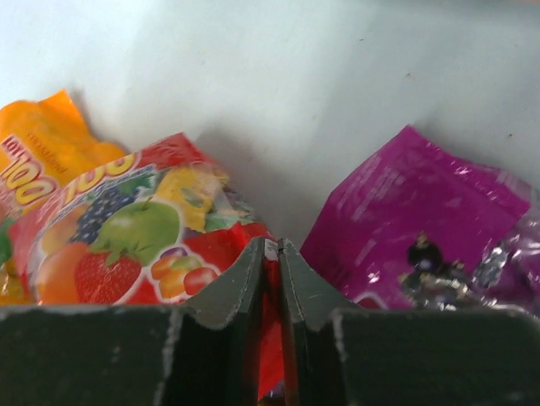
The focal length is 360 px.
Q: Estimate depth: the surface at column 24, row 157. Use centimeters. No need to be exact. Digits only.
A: 26
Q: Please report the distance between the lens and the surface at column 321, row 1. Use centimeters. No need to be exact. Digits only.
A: 22
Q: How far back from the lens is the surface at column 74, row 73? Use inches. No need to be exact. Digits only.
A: 12
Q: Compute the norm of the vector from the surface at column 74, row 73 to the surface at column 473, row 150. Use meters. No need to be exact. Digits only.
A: 0.33
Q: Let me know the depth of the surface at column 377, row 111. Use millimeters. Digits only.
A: 204
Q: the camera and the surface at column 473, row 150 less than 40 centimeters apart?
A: yes
